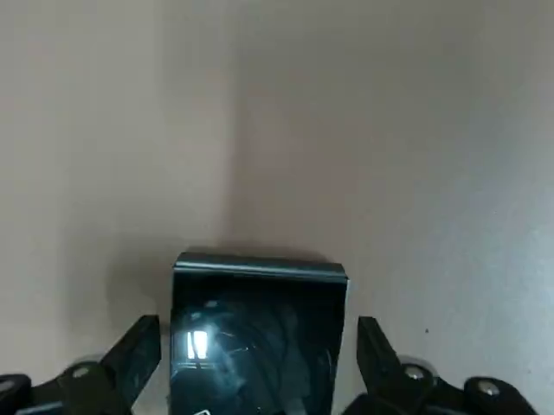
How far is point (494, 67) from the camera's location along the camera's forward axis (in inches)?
5.43

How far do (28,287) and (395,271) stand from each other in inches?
6.31

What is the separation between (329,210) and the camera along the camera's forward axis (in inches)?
5.67

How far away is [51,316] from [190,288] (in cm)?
6.9

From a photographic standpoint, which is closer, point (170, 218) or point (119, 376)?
point (119, 376)

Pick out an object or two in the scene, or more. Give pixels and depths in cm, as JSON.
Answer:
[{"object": "small black glossy box", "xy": [253, 333], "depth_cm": 13.2}]

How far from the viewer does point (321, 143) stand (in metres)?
0.140

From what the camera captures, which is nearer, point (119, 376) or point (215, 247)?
point (119, 376)

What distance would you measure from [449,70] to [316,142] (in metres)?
0.062

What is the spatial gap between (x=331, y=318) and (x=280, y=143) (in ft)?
0.243

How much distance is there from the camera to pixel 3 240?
14.1 centimetres

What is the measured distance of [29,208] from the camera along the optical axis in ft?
0.457

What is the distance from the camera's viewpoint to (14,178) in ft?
0.450

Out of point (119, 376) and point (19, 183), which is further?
point (19, 183)

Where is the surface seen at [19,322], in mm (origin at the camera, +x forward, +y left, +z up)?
(146, 113, -48)

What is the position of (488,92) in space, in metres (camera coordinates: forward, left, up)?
(0.139, -0.088, 0.050)

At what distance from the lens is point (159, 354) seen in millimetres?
139

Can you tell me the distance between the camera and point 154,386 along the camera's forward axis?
15.2cm
